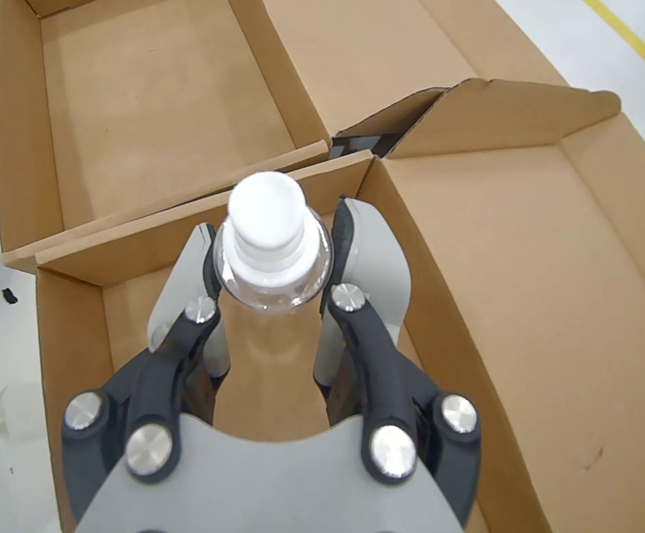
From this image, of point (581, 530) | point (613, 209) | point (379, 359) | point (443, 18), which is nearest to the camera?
point (379, 359)

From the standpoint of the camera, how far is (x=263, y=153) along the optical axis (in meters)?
0.264

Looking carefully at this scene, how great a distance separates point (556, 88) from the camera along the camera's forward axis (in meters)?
0.215

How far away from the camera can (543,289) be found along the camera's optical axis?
0.692 feet

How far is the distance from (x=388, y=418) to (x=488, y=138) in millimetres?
225

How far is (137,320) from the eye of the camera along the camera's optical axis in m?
0.229

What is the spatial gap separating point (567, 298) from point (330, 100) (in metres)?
0.199

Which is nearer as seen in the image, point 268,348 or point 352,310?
point 352,310

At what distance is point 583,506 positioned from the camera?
0.566ft

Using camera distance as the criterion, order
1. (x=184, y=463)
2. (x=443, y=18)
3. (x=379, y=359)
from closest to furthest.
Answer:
1. (x=184, y=463)
2. (x=379, y=359)
3. (x=443, y=18)

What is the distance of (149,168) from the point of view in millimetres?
255

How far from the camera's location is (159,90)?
0.272m

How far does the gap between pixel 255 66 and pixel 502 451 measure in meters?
0.340

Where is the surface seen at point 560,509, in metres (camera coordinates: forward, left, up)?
(0.167, -0.114, -0.116)

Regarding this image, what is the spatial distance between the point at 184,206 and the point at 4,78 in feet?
0.681

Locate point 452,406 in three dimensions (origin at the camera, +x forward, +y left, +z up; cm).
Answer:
(7.7, -2.8, -3.1)

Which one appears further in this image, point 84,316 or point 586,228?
point 586,228

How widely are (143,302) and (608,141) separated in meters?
0.409

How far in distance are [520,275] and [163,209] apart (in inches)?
8.59

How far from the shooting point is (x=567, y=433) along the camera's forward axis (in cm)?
18.2

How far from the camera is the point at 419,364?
0.238 metres

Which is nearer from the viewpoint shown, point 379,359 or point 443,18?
point 379,359

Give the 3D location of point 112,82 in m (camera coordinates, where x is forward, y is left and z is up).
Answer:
(0.270, 0.203, 0.175)
